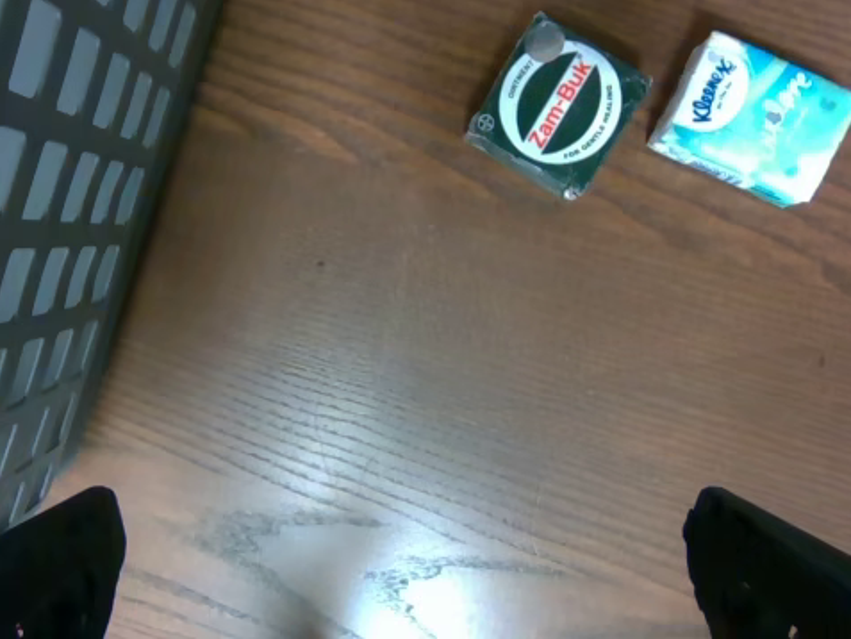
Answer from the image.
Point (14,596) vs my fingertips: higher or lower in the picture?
lower
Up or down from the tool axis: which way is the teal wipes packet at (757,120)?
up
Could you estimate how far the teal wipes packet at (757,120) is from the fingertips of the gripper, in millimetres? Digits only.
260
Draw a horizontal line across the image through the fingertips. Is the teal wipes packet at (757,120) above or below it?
above
